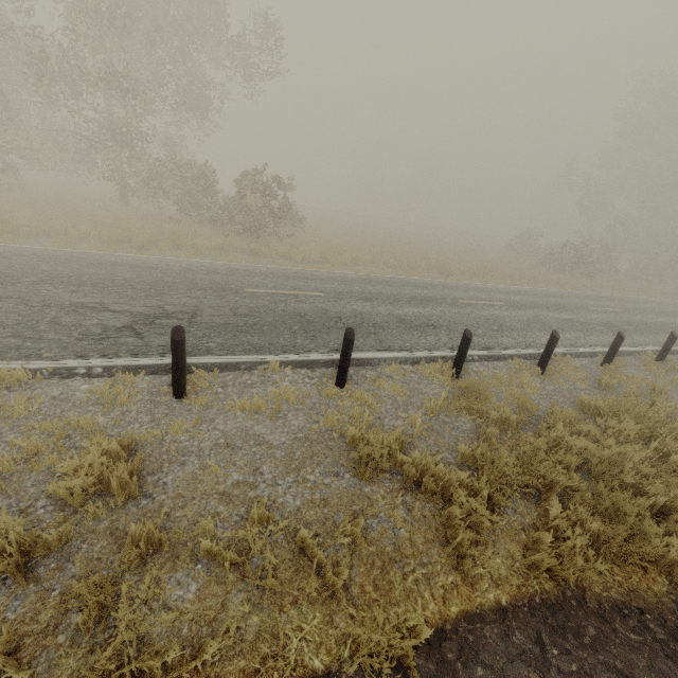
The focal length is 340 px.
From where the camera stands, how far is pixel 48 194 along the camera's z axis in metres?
18.0

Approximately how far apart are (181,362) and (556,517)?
5.08 meters

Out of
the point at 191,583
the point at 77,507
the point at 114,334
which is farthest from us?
the point at 114,334

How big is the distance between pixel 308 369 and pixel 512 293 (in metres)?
12.4

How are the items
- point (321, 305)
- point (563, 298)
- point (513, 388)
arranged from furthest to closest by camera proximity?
point (563, 298) > point (321, 305) > point (513, 388)

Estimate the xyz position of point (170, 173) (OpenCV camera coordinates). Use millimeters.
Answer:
(-8349, -8192, 16750)

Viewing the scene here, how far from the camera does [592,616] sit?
327 centimetres

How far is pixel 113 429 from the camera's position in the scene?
4.14m

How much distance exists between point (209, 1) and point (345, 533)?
77.7ft

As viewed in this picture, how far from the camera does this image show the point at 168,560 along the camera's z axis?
9.54 ft

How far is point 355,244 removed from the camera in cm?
2177

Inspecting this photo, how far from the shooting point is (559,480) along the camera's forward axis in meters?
4.21

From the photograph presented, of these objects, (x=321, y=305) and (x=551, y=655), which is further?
(x=321, y=305)

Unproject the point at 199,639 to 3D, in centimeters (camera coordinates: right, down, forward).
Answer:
(-105, 225, 254)

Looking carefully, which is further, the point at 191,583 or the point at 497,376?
the point at 497,376

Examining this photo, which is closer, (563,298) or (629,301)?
(563,298)

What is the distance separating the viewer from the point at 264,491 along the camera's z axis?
3.70m

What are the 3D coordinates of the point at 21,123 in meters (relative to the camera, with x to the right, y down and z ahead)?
(-14.16, -9.62, 15.12)

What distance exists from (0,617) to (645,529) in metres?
5.86

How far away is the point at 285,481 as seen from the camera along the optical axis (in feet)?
12.7

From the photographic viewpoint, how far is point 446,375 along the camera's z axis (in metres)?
6.89

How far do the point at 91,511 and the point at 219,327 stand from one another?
4.15 m

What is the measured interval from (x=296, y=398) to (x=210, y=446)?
1566 mm
